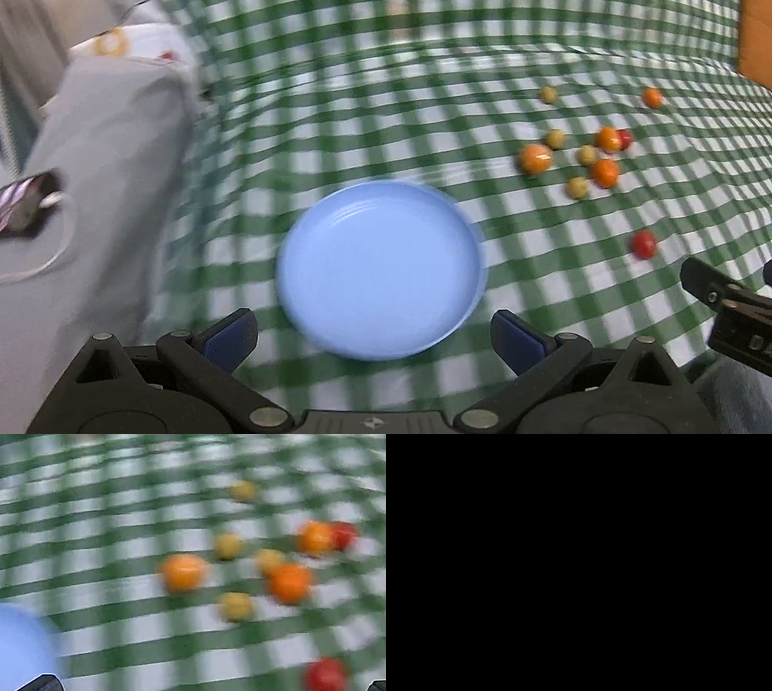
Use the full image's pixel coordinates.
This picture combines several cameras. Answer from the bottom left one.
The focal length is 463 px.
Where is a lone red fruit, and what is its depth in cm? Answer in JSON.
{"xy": [325, 678], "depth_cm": 33.5}
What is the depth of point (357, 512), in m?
0.51
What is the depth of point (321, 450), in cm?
61.3
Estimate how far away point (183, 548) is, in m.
0.49
